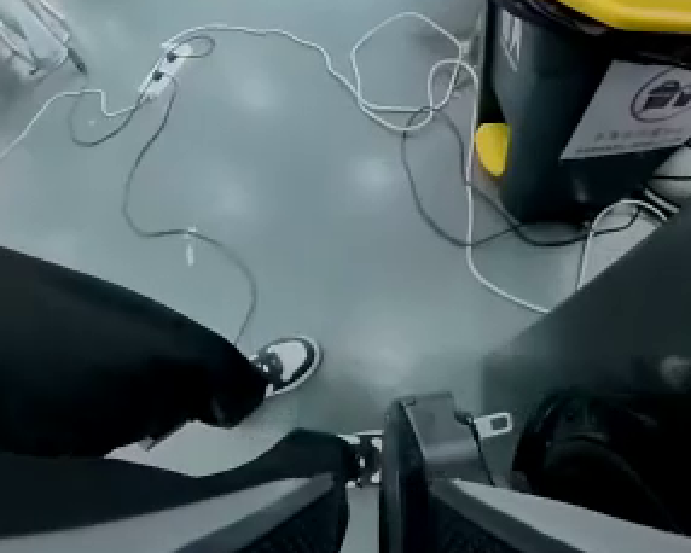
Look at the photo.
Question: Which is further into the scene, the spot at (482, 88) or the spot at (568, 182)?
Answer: The spot at (482, 88)

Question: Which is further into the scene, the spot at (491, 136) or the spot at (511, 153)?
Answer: The spot at (491, 136)

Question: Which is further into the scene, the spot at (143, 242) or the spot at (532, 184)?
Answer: The spot at (143, 242)

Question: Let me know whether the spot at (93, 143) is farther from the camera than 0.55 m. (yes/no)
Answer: Yes

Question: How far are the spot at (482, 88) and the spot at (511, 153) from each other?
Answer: 0.175 m

